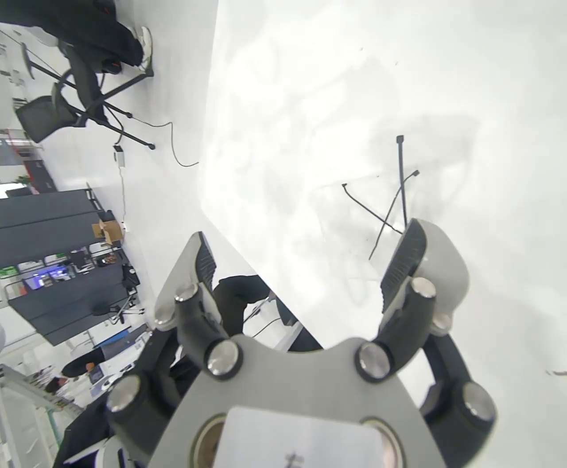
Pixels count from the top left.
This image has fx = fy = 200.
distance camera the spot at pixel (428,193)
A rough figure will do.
17 cm.

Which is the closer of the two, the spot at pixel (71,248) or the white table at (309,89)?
The white table at (309,89).

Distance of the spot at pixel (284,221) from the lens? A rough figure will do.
27 cm.

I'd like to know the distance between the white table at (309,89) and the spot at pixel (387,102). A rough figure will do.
8 cm.

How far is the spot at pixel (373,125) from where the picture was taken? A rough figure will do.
18 cm.

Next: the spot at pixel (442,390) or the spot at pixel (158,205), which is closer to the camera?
The spot at pixel (442,390).

